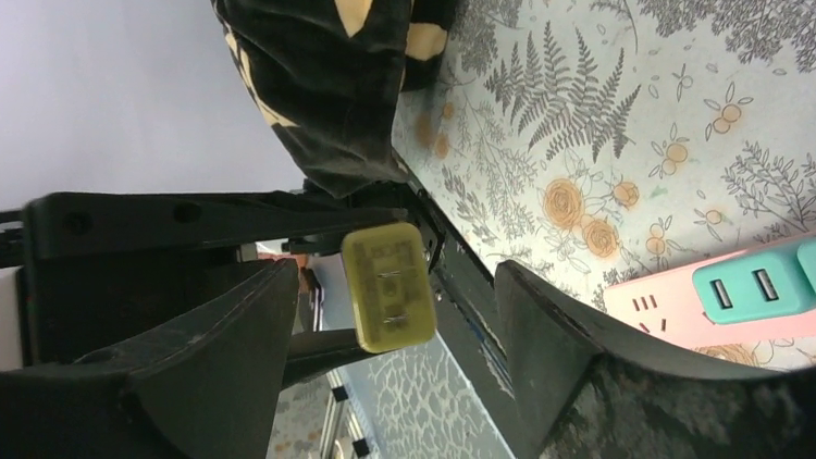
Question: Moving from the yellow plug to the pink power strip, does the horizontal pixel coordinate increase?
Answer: yes

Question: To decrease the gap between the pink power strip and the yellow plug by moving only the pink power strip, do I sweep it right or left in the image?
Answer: left

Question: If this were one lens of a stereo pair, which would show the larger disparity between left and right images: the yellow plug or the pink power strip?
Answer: the yellow plug

